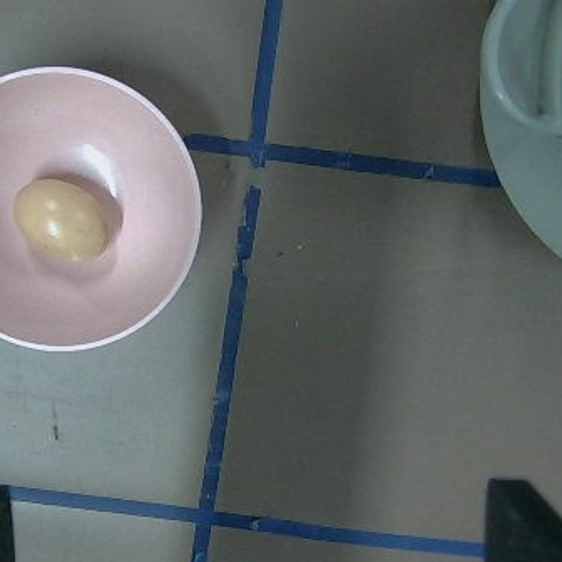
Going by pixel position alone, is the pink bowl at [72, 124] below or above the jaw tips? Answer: Above
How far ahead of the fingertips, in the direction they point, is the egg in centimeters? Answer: 27.9 cm
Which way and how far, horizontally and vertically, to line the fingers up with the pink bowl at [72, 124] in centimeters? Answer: Left 7.9 cm and up 8.4 cm
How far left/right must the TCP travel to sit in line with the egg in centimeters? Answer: Left 8.5 cm
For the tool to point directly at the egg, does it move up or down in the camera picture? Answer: Up
